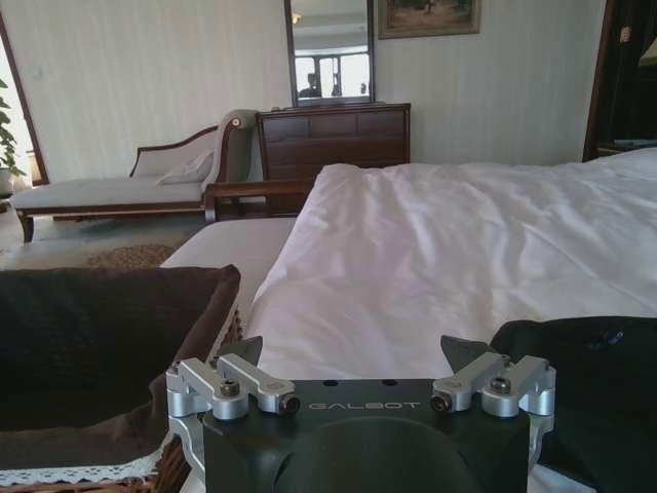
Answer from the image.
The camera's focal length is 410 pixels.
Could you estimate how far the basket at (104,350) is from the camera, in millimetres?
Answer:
576 millimetres
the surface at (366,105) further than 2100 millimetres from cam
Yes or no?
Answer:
yes
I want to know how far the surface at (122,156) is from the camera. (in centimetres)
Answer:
346.9 centimetres
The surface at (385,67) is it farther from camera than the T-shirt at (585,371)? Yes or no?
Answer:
yes
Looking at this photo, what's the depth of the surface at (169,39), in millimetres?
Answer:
3178 millimetres
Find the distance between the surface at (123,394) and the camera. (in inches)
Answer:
22.2 inches
